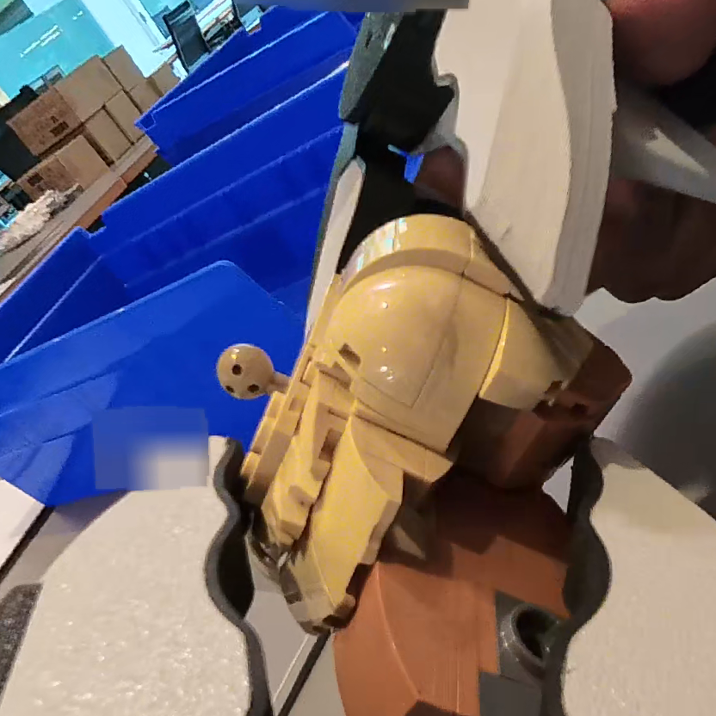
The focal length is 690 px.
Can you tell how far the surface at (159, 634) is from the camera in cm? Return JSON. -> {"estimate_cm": 8}
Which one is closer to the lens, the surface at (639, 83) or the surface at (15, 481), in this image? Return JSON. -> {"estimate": "surface at (639, 83)"}
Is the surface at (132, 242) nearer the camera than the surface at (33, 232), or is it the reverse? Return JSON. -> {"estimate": "surface at (132, 242)"}
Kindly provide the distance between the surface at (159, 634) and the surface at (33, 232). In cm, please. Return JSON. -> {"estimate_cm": 256}
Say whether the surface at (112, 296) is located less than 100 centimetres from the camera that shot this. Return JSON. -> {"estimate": true}
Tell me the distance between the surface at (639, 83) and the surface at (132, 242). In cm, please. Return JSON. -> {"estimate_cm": 47}
